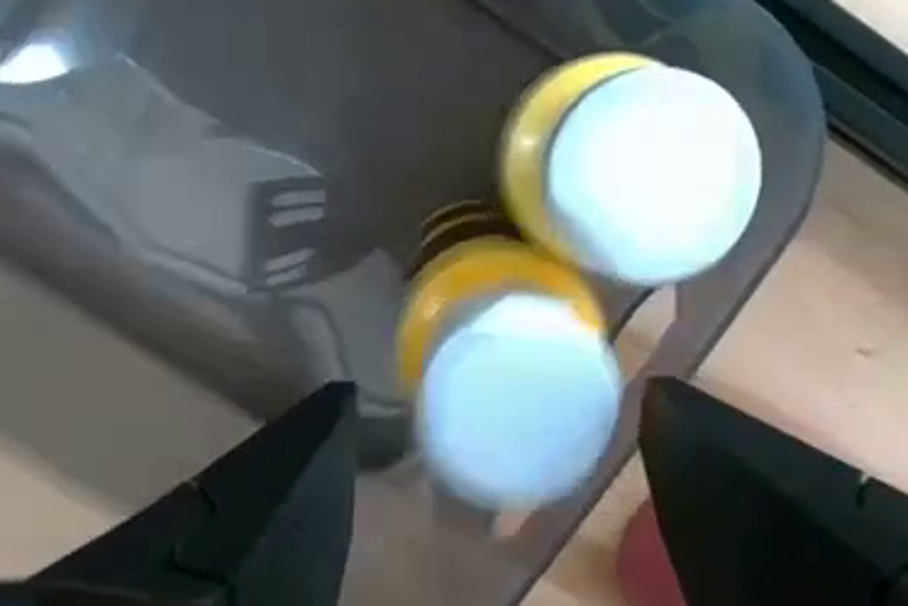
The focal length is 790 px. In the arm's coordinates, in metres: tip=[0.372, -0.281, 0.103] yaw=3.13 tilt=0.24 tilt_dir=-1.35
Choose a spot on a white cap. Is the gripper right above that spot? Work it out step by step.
White cap: at (652, 157)
Spot straight below the gripper: (515, 406)
Error right in the picture ≈ 0.017 m
Error up in the picture ≈ 0.033 m
Picture right, in the arm's axes = (cos(yaw), sin(yaw)) = (cos(3.13), sin(3.13)) = (-1.000, 0.012)
Picture up, in the arm's axes = (-sin(yaw), cos(yaw)) = (-0.012, -1.000)
Move = error right × picture right + error up × picture up = 0.017 × (-1.000, 0.012) + 0.033 × (-0.012, -1.000) = (-0.017, -0.033) m
Goal = tip + move = (0.372, -0.281) + (-0.017, -0.033) = (0.355, -0.314) m
Distance to move = √((-0.017)² + (-0.033)²) = 0.037 m
Lined up (within 0.02 m)? 0.037 ≥ 0.02, so no
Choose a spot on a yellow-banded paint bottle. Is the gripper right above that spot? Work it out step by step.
Yellow-banded paint bottle: at (511, 379)
Spot straight below the gripper: (515, 406)
Error right in the picture ≈ 0.000 m
Error up in the picture ≈ 0.004 m
Picture right, in the arm's axes = (cos(yaw), sin(yaw)) = (cos(3.13), sin(3.13)) = (-1.000, 0.012)
Picture up, in the arm's axes = (-sin(yaw), cos(yaw)) = (-0.012, -1.000)
Move = error right × picture right + error up × picture up = 0.000 × (-1.000, 0.012) + 0.004 × (-0.012, -1.000) = (0.000, -0.004) m
Goal = tip + move = (0.372, -0.281) + (0.000, -0.004) = (0.372, -0.285) m
Distance to move = √(0.000² + (-0.004)²) = 0.004 m
Lined up (within 0.02 m)? 0.004 < 0.02, so yes
